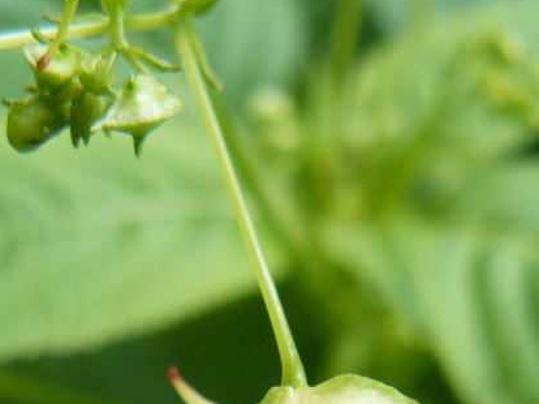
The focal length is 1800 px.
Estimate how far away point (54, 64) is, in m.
0.060
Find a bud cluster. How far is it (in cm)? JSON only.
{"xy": [78, 69], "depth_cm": 6.1}
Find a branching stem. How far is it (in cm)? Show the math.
Position in the image: (240, 205)
Edges: (180, 25), (300, 382)
Span in pixels = sqrt((300 - 180)^2 + (382 - 25)^2) = 377 px
True span ≈ 1.3 cm
Depth = focal length * true span / span in pixels = 1800 * 1.3 / 377 = 6.2 cm
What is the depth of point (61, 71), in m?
0.060
